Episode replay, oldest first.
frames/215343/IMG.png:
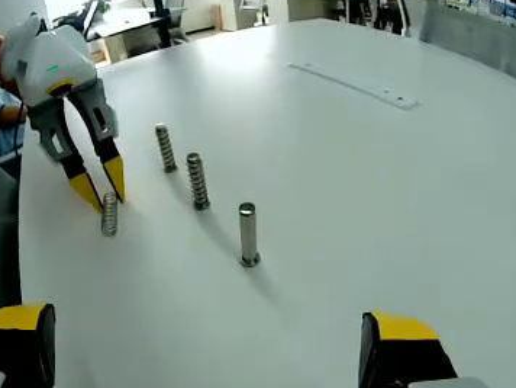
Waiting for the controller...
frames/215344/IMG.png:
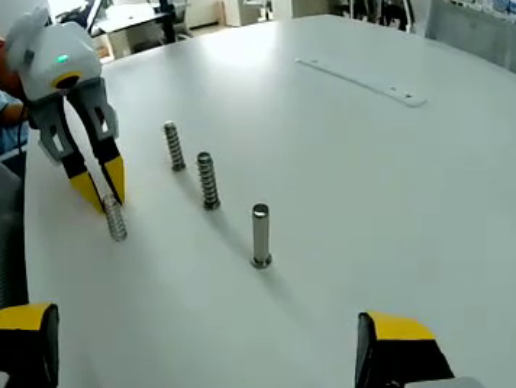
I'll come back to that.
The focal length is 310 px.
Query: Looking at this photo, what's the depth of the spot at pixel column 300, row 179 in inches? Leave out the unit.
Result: 12.9
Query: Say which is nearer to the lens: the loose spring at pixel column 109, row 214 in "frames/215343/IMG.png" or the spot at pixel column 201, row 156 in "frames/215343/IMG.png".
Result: loose spring at pixel column 109, row 214 in "frames/215343/IMG.png"
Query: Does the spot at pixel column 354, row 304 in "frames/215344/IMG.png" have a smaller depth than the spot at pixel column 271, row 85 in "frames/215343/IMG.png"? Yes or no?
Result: Yes
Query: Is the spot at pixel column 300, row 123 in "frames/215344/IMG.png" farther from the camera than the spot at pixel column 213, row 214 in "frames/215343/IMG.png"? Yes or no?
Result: Yes
